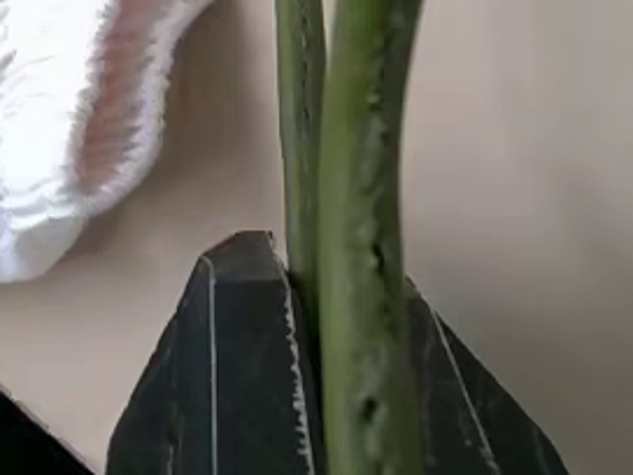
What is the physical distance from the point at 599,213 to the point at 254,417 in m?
0.063

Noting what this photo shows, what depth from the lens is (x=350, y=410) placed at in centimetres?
6.3

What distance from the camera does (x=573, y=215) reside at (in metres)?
0.115

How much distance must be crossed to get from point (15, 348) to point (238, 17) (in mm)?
81

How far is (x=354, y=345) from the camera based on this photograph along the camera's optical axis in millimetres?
65

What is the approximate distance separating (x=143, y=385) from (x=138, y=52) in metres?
0.076

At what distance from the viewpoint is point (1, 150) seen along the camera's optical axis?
0.140m

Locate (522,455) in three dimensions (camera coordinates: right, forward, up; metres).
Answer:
(0.014, 0.067, -0.015)

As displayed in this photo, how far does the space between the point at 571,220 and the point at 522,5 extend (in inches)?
1.07

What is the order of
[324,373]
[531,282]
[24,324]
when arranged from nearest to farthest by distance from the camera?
1. [324,373]
2. [531,282]
3. [24,324]

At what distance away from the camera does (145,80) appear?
0.443 feet

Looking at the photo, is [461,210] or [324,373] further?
[461,210]

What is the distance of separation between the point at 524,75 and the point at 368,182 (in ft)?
0.194

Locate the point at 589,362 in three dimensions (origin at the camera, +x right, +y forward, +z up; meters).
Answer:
(0.033, 0.115, -0.015)

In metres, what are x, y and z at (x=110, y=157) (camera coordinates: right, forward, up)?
(-0.030, 0.134, 0.012)

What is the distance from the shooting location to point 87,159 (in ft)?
0.437

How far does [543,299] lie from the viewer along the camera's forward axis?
0.117 m

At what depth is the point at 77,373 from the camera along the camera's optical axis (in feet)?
0.536

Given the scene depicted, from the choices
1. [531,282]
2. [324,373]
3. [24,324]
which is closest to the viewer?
[324,373]

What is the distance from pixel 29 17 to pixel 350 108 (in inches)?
3.43

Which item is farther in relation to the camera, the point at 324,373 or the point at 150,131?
the point at 150,131

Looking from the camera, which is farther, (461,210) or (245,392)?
(461,210)

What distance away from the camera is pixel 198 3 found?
137 mm
